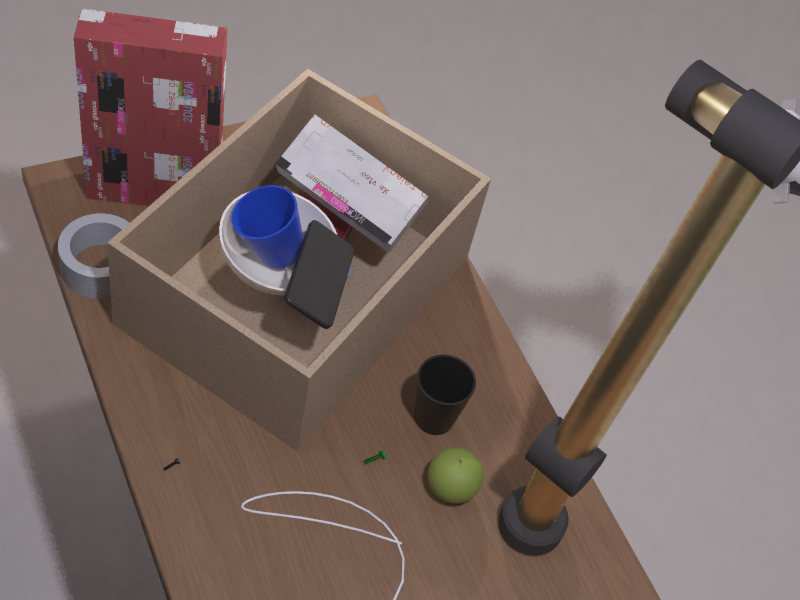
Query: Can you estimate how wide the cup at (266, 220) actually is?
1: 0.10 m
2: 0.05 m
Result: 1: 0.10 m
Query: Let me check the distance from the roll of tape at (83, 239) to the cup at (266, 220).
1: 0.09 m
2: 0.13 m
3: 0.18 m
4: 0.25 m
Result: 4: 0.25 m
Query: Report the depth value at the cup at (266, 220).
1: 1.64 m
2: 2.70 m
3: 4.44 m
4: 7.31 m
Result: 1: 1.64 m
